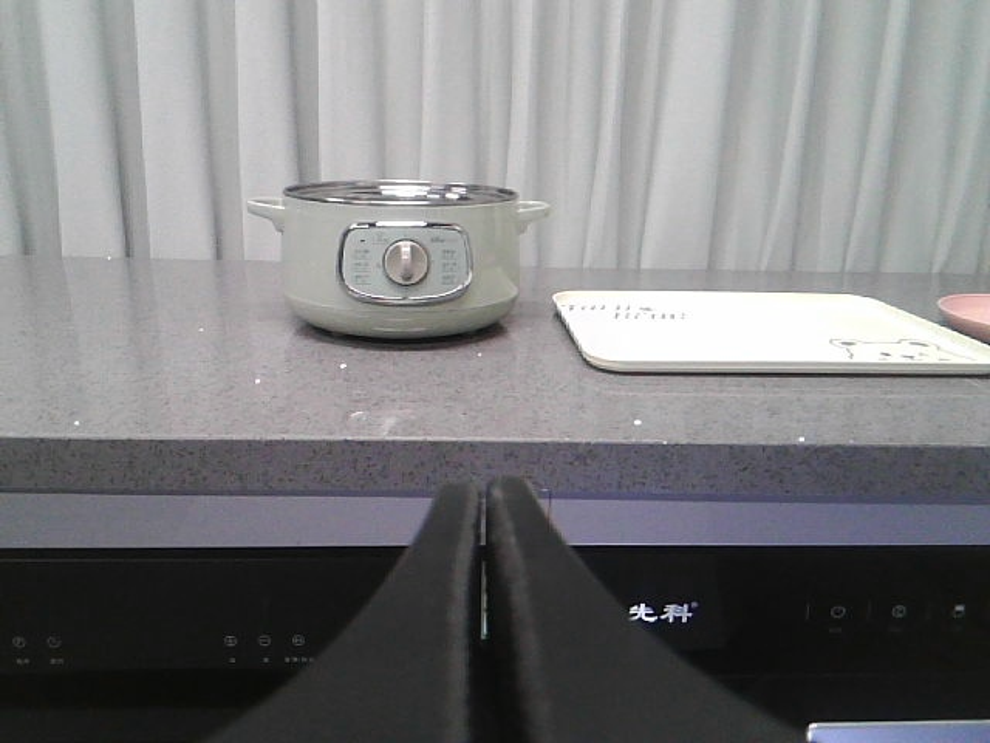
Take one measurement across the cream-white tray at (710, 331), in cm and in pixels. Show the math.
True span ≈ 37.4 cm
Edge pixels: (569, 330), (957, 334)
Apparent span = √((957 - 569)² + (334 - 330)²) = 388 px
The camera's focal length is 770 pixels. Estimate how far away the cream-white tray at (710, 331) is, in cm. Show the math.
Depth = focal length × true span / apparent span = 770 × 37.4 / 388 = 74.2 cm
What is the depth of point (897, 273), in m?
1.166
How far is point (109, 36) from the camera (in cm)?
106.3
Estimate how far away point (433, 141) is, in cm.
108.4
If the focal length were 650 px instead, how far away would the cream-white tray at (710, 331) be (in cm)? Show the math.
Depth = focal length × true span / apparent span = 650 × 37.4 / 388 = 62.7 cm
